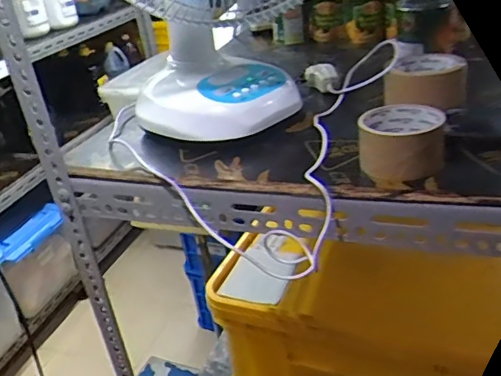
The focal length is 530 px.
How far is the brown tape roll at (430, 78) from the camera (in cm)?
66.4
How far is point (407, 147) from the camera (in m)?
0.504
